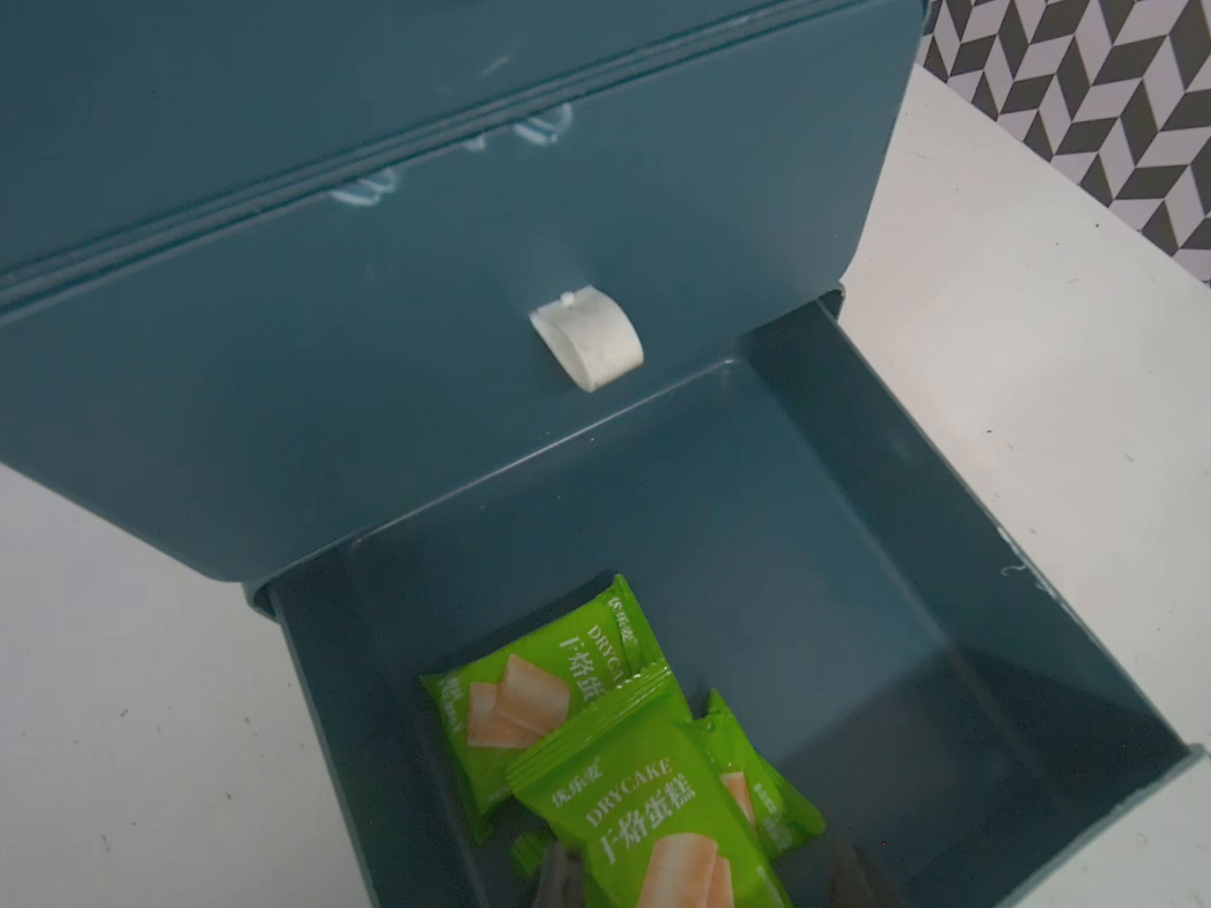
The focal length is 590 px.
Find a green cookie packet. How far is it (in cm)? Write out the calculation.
Location: (687, 867)
Endpoints: (603, 900), (741, 810)
Span in the image = sqrt((741 - 603)^2 + (900 - 810)^2) = 165 px
True span ≈ 4.2 cm
Depth = focal length * true span / span in the image = 590 * 4.2 / 165 = 15.0 cm
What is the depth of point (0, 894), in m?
0.184
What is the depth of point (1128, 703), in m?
0.164
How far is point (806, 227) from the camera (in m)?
0.163
